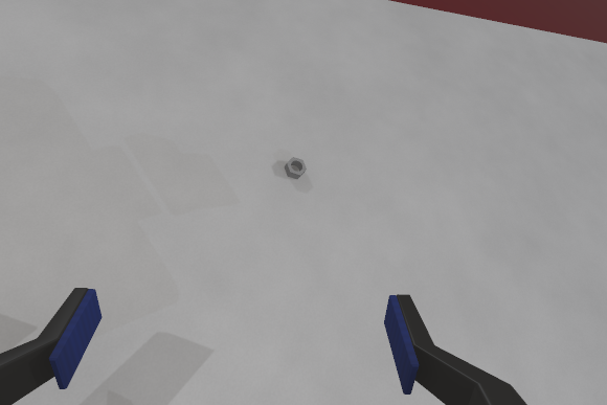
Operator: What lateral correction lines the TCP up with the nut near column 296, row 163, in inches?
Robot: right 0.8 inches
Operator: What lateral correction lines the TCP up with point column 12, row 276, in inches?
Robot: left 3.5 inches
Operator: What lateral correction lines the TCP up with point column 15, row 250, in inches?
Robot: left 3.6 inches
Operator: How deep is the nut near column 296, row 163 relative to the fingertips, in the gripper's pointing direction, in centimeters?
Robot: 8.9 centimeters
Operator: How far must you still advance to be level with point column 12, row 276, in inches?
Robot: 0.6 inches
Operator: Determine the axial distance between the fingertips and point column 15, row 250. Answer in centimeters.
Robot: 2.3 centimeters
